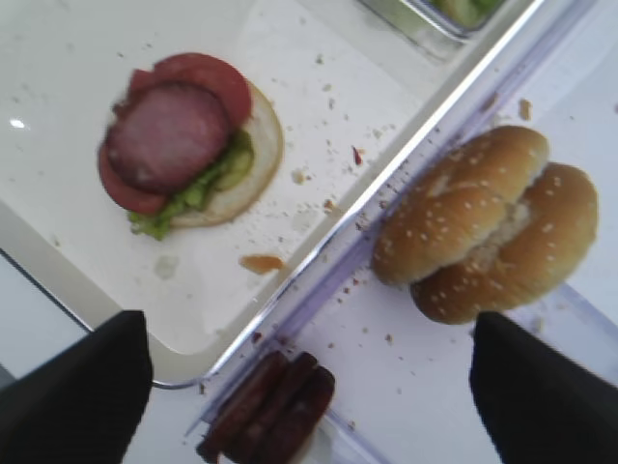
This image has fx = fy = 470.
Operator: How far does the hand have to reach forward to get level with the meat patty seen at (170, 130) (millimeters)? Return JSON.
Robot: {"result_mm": 123}
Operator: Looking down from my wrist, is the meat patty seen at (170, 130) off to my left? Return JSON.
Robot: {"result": true}
